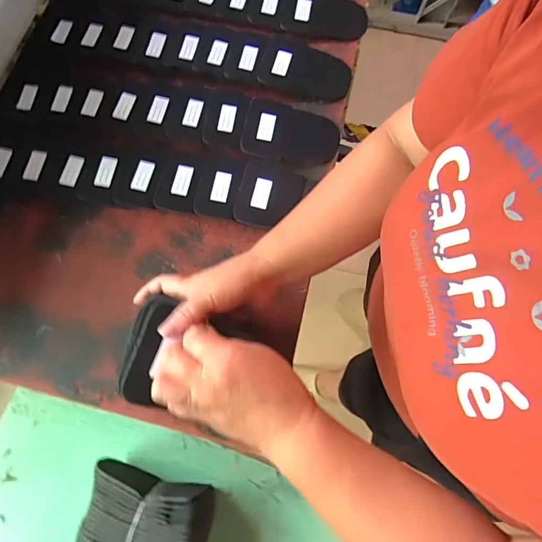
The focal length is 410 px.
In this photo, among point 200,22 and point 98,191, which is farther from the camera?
point 200,22

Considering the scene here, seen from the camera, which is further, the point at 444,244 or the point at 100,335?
the point at 100,335

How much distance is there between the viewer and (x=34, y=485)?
541 mm

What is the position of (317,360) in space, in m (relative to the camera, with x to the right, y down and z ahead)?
(0.134, 0.257, 1.252)

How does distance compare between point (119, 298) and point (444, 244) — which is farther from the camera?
point (119, 298)

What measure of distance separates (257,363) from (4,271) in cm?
38.0

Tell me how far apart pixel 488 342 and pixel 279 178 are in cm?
35.4

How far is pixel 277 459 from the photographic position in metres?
0.347

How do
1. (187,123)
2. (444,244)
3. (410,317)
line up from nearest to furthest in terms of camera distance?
(444,244)
(410,317)
(187,123)

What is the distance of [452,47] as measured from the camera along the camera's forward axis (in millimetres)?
328

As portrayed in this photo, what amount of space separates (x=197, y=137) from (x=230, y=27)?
7.49 inches

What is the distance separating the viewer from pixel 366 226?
41.3cm

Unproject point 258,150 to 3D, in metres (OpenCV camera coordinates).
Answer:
(-0.017, -0.166, 0.553)

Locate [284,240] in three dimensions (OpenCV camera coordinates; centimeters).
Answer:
(1.3, -3.1, 40.8)

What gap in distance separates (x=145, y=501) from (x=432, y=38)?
1.807m

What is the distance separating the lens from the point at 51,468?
21.52 inches

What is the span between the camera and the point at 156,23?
1.956 ft

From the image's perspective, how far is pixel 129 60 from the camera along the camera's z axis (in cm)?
58.6

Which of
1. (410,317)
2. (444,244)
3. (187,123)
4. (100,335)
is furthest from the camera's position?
(187,123)

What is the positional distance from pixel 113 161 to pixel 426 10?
1.418m

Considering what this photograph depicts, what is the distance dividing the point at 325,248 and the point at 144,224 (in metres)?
0.252

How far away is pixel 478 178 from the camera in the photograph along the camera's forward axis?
25.8 centimetres

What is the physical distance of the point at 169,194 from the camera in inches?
20.98
